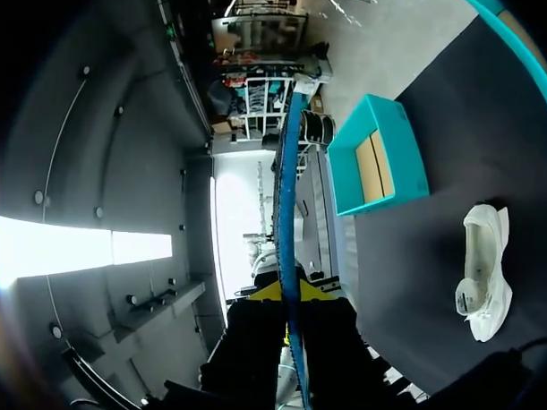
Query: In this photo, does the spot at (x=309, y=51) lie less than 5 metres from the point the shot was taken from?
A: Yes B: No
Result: A
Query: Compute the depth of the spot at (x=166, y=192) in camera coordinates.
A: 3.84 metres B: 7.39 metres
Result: A
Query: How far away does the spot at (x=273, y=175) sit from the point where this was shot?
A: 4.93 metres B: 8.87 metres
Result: A
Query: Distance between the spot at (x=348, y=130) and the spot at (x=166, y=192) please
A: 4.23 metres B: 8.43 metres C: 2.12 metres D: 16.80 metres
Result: A
